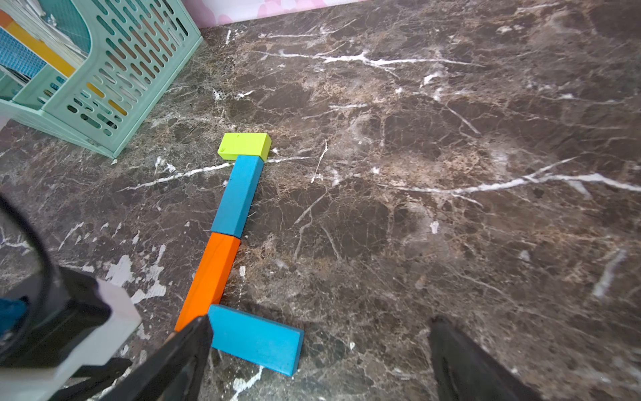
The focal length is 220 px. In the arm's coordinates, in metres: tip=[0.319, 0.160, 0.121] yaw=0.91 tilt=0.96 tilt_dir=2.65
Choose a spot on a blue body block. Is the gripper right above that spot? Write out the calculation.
Blue body block: pixel (259, 340)
Going straight down, the gripper lands at: (348, 327)
Gap right in the picture ≈ -0.074 m
Gap up in the picture ≈ -0.009 m
Picture right, in the arm's axes = (cos(yaw), sin(yaw)) = (cos(0.91), sin(0.91)) = (0.614, 0.790)
Picture up, in the arm's axes = (-sin(yaw), cos(yaw)) = (-0.790, 0.614)
Move = gap right · picture right + gap up · picture up = -0.074 · (0.614, 0.790) + (-0.009) · (-0.790, 0.614) = (-0.038, -0.064) m
New position = tip + move = (0.319, 0.160) + (-0.038, -0.064) = (0.281, 0.096) m
Distance to move = √((-0.038)² + (-0.064)²) = 0.074 m
Lined up (within 0.02 m)? 0.074 ≥ 0.02, so no
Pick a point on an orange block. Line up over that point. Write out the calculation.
Orange block: pixel (214, 268)
Going straight down, the gripper lands at: (348, 327)
Gap right in the picture ≈ -0.127 m
Gap up in the picture ≈ 0.047 m
Picture right, in the arm's axes = (cos(yaw), sin(yaw)) = (cos(0.91), sin(0.91)) = (0.614, 0.790)
Picture up, in the arm's axes = (-sin(yaw), cos(yaw)) = (-0.790, 0.614)
Move = gap right · picture right + gap up · picture up = -0.127 · (0.614, 0.790) + 0.047 · (-0.790, 0.614) = (-0.115, -0.071) m
New position = tip + move = (0.319, 0.160) + (-0.115, -0.071) = (0.204, 0.089) m
Distance to move = √((-0.115)² + (-0.071)²) = 0.135 m
Already lined up (within 0.02 m)? 0.135 ≥ 0.02, so no
